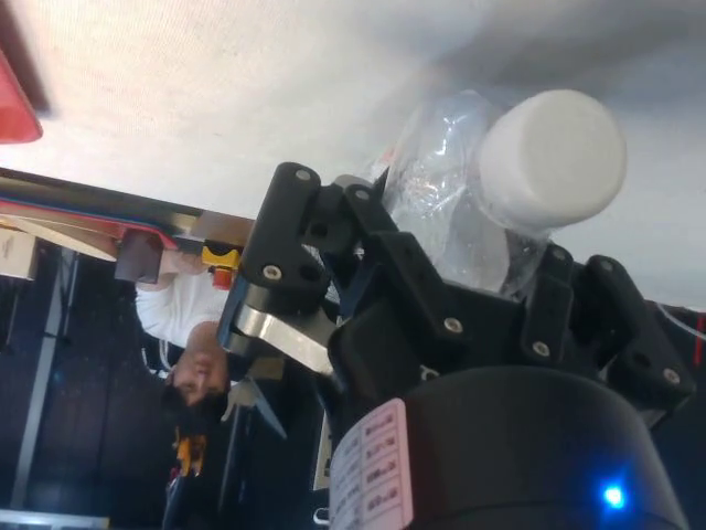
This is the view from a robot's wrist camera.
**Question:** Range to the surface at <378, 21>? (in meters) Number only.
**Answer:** 0.227

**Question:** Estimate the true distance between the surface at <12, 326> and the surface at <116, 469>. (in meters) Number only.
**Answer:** 1.131

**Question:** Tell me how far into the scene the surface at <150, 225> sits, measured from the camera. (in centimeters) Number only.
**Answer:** 121.8

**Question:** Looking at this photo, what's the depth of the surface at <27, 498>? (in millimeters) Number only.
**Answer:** 4235

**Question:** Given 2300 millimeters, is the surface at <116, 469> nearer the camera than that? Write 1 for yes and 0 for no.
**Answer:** 0

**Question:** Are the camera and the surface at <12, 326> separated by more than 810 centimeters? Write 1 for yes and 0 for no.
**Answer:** 0

